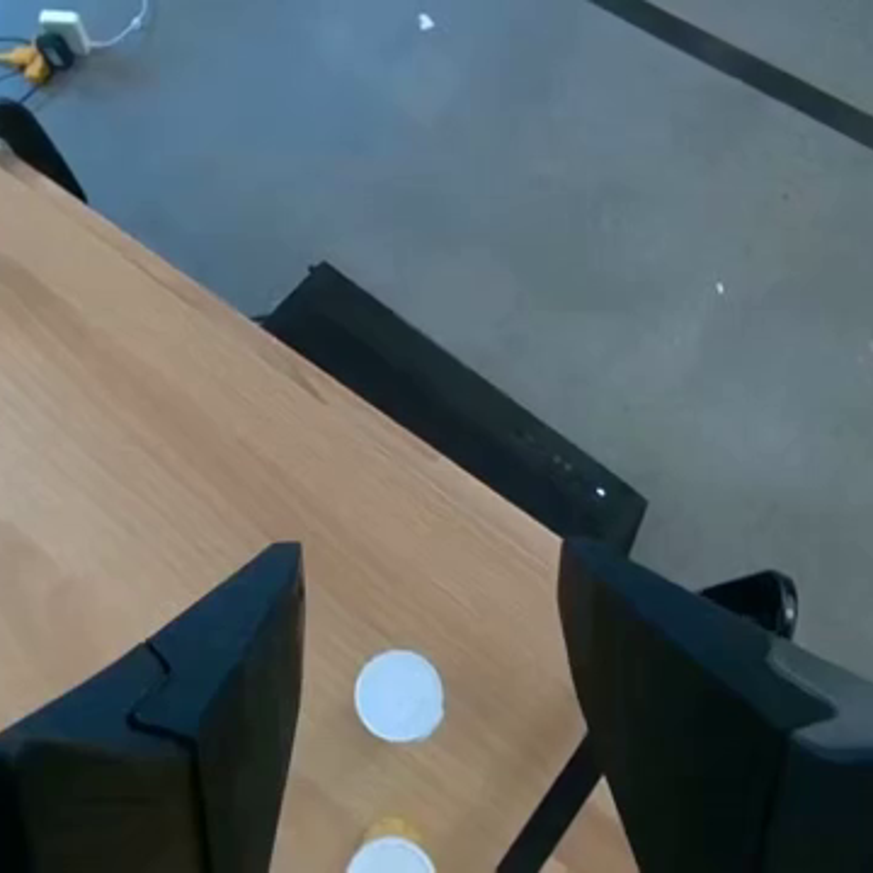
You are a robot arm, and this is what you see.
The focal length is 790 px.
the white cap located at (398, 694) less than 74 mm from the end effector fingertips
no

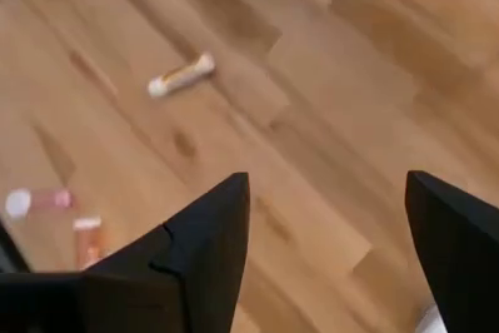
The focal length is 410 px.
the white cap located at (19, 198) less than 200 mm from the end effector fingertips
no

